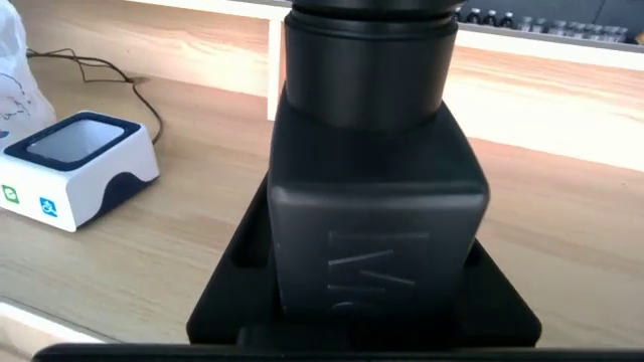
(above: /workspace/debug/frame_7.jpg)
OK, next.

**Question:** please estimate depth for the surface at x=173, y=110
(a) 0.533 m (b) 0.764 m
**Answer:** (a) 0.533 m

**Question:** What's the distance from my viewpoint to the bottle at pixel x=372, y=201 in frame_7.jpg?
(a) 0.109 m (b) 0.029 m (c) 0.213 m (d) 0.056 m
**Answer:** (d) 0.056 m

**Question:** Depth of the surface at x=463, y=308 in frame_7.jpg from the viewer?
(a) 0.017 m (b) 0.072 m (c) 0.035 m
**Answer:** (b) 0.072 m

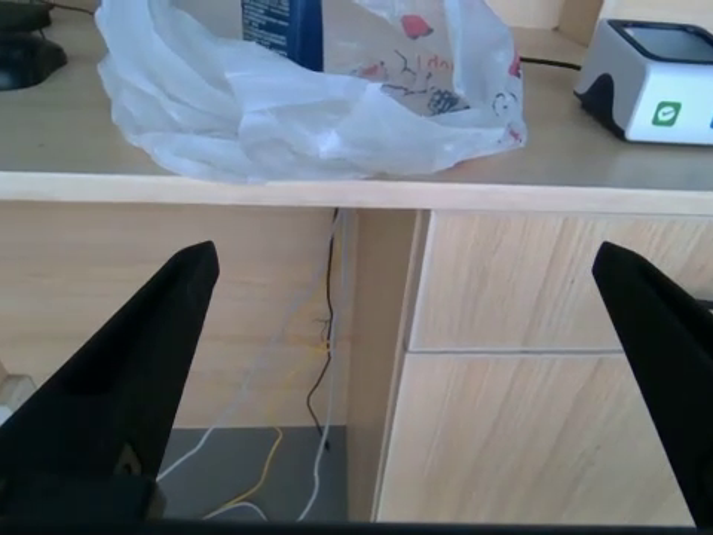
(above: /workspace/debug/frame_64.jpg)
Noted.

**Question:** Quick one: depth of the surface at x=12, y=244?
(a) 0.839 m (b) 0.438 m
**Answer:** (a) 0.839 m

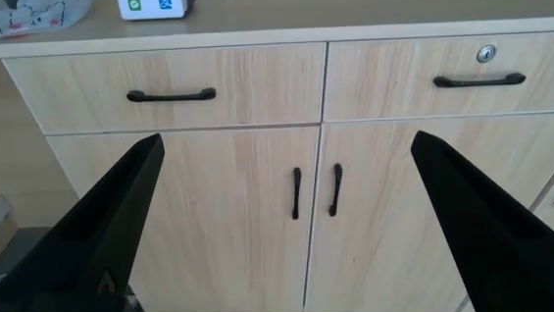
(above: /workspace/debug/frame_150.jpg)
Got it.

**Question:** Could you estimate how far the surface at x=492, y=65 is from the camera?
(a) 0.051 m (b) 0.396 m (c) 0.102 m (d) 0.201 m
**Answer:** (b) 0.396 m

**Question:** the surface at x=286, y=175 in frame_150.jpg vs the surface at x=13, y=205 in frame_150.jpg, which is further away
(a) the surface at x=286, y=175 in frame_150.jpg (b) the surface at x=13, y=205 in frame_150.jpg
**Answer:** (b) the surface at x=13, y=205 in frame_150.jpg

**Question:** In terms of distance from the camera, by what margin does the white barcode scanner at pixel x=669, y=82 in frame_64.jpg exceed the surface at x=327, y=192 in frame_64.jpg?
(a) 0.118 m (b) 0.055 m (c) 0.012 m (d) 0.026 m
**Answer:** (b) 0.055 m

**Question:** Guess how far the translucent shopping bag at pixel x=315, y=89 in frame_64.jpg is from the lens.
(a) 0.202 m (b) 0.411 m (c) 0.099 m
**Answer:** (a) 0.202 m

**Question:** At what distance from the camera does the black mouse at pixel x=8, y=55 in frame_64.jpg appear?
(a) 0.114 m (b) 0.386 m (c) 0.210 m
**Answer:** (b) 0.386 m

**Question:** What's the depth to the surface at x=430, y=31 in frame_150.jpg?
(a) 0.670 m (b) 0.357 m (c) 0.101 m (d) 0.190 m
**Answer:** (b) 0.357 m

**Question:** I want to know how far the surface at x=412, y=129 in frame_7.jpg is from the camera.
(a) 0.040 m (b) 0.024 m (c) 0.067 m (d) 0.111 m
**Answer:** (c) 0.067 m

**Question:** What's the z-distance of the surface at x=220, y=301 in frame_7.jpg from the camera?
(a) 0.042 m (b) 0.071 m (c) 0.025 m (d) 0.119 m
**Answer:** (b) 0.071 m

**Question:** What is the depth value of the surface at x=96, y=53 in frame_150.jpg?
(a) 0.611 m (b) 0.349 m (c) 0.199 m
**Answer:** (b) 0.349 m

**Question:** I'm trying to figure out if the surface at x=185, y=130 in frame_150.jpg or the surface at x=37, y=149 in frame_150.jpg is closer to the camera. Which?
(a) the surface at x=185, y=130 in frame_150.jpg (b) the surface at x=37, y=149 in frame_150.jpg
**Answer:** (a) the surface at x=185, y=130 in frame_150.jpg

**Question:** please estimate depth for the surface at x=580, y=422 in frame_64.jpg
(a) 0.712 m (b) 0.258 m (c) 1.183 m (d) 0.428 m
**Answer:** (d) 0.428 m

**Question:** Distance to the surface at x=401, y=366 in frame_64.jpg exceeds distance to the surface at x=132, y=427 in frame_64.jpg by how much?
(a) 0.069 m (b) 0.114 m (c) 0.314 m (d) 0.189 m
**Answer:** (c) 0.314 m

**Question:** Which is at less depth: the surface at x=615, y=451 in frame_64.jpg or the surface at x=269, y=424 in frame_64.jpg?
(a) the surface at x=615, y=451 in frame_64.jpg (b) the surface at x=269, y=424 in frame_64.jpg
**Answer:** (a) the surface at x=615, y=451 in frame_64.jpg

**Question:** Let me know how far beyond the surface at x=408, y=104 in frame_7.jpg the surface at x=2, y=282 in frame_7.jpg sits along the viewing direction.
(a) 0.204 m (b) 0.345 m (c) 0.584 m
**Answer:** (a) 0.204 m

